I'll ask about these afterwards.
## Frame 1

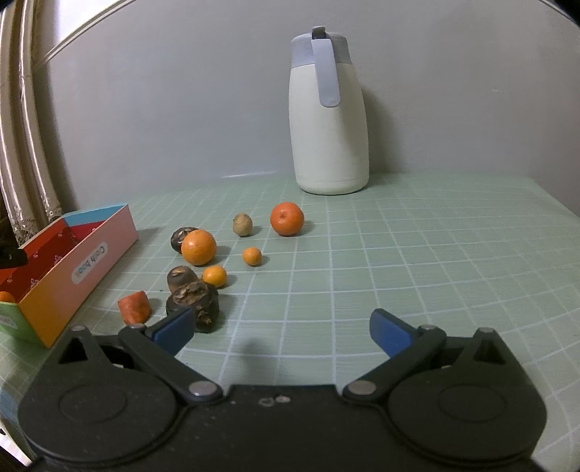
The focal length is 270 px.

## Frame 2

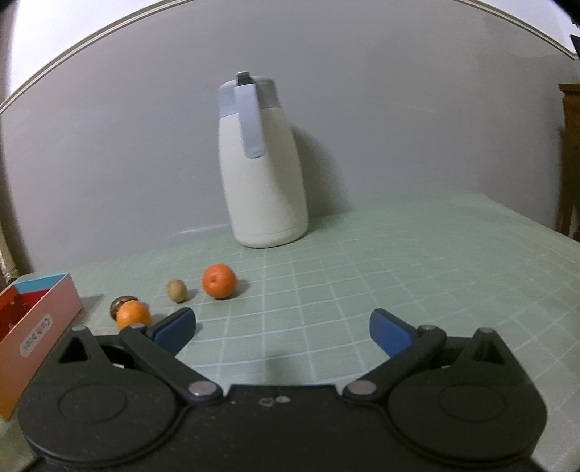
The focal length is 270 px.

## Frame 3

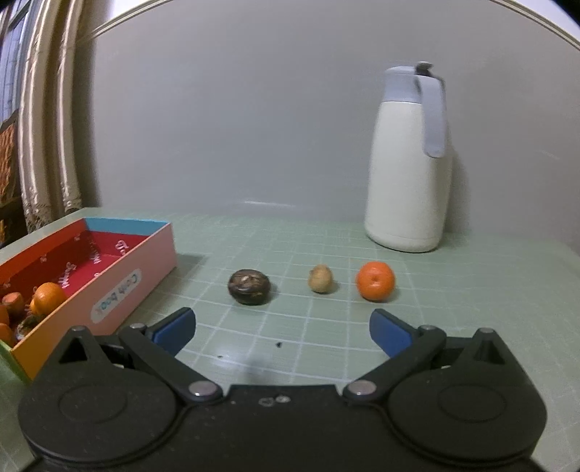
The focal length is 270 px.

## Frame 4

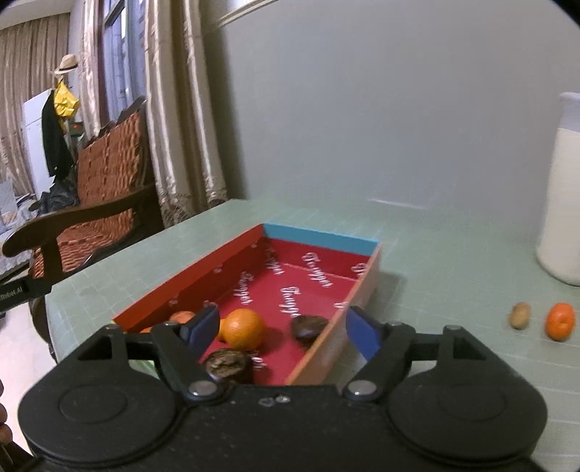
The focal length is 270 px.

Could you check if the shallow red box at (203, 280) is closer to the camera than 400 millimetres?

Yes.

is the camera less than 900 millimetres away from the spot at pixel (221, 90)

Yes.

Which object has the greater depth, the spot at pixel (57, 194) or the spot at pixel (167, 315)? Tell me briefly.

It would be the spot at pixel (57, 194).

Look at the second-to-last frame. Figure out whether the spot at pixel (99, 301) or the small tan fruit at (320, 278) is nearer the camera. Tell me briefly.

Should be the spot at pixel (99, 301).

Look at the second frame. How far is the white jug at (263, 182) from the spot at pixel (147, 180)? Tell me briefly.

Around 280 millimetres.

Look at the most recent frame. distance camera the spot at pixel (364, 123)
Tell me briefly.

459 millimetres from the camera.

